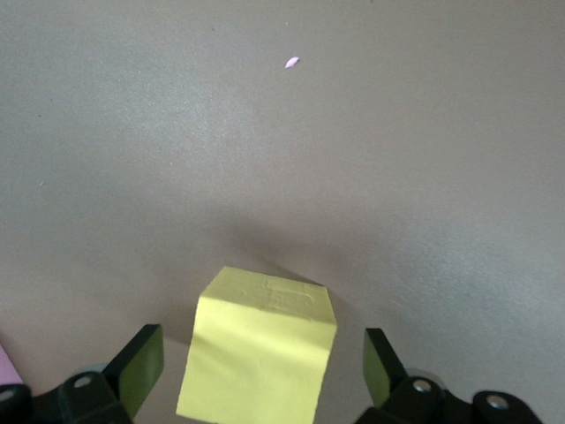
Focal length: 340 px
Prompt: Which side of the fingers is the yellow block near (258, 353) on, and how far over?
Response: 0.2 cm to the left

Prompt: What is the distance between the camera and the yellow block near (258, 353)?
(A) 7.9 cm (B) 15.7 cm
Response: B

